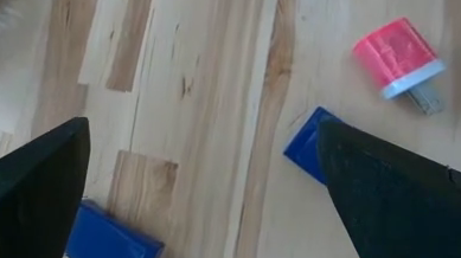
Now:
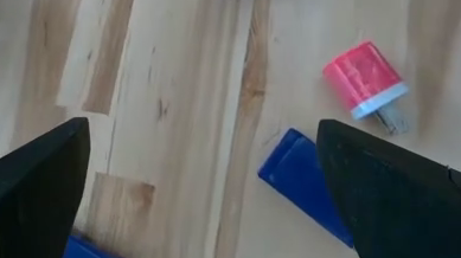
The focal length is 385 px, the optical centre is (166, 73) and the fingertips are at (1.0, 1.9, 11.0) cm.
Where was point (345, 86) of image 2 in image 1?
[377, 64]
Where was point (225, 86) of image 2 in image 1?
[250, 65]
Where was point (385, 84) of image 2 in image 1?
[420, 62]
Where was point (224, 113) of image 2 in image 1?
[249, 92]
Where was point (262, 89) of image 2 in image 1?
[288, 67]
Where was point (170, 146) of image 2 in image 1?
[193, 124]
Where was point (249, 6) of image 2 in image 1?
out of view
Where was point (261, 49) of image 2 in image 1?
[288, 26]
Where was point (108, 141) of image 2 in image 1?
[131, 118]
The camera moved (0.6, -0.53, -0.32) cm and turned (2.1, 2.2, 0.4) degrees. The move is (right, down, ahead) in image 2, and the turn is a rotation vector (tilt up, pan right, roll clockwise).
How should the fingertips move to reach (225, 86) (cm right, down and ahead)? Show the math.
Match in image 1: (250, 65)
Lens distortion: small
With the camera's turn undone = (250, 65) rotated by (-2.1, -2.2, -0.4) degrees = (235, 79)
Disparity in x = 235 - 225 = 10 px
Pixels from centre = 235 - 166 = 69 px
Depth = (focal length * move right - pixels from centre * move ahead) / disparity = (385 * 0.6 - 69 * (-0.32)) / 10 = (231 - (-22.08)) / 10 = 253.08 / 10 = 25.3 cm
Right of the camera = (x - centre x) * depth / focal length = (225 - 166) * 25.3 / 385 = 3.9 cm
Down from the camera = (y - centre y) * depth / focal length = (86 - 73) * 25.3 / 385 = 0.9 cm
From the fingertips = (right, down, depth) - fingertips = (3.9, 0.9, 25.3) - (1.0, 1.9, 11.0) = (2.9, -1.0, 14.3) cm
Would closing now pinch that exact spot? no
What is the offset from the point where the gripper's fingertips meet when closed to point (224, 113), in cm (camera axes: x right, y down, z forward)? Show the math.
Match in image 1: (249, 92)
Lens distortion: small
With the camera's turn undone = (249, 92) rotated by (-2.1, -2.2, -0.4) degrees = (234, 105)
Disparity in x = 234 - 224 = 10 px
Pixels from centre = 234 - 166 = 68 px
Depth = (focal length * move right - pixels from centre * move ahead) / disparity = (385 * 0.6 - 68 * (-0.32)) / 10 = (231 - (-21.76)) / 10 = 252.76 / 10 = 25.3 cm
Right of the camera = (x - centre x) * depth / focal length = (224 - 166) * 25.3 / 385 = 3.8 cm
Down from the camera = (y - centre y) * depth / focal length = (113 - 73) * 25.3 / 385 = 2.6 cm
From the fingertips = (right, down, depth) - fingertips = (3.8, 2.6, 25.3) - (1.0, 1.9, 11.0) = (2.8, 0.7, 14.3) cm
Would closing now pinch that exact spot? no
